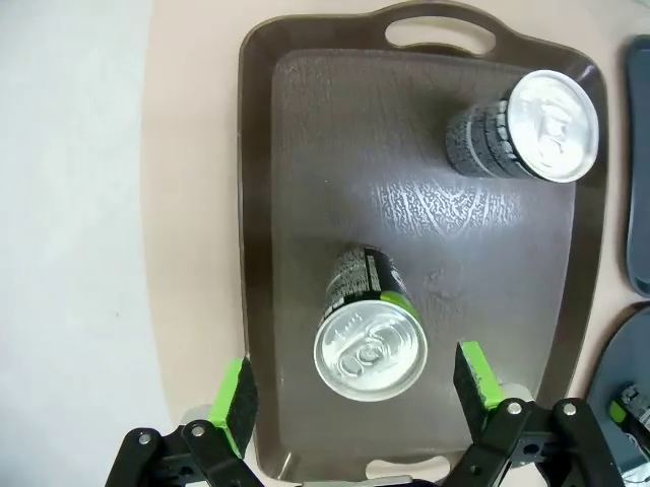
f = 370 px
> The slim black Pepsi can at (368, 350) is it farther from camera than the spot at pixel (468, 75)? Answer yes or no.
no
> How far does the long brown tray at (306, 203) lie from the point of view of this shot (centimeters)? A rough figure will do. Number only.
27
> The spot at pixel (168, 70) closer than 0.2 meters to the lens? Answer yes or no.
no
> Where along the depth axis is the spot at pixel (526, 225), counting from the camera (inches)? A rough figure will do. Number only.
10
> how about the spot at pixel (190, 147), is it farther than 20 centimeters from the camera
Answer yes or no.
yes
